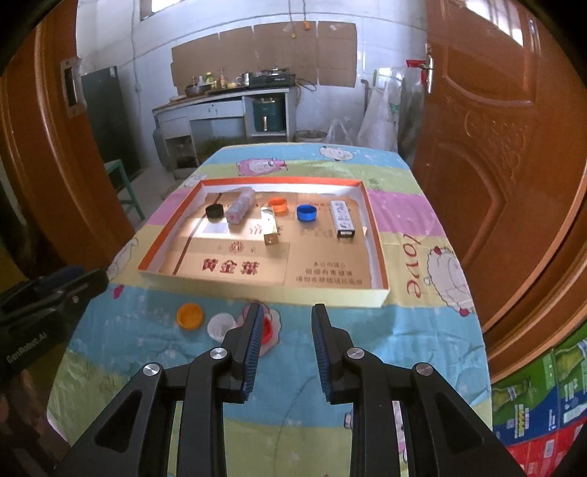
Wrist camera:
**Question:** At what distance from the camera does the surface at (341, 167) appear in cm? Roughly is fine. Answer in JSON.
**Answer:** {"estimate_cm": 48}

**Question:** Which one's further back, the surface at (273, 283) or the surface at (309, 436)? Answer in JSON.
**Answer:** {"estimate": "surface at (273, 283)"}

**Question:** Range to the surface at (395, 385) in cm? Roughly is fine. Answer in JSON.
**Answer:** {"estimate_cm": 6}

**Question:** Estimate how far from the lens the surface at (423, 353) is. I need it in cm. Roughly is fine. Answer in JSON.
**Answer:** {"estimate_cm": 19}

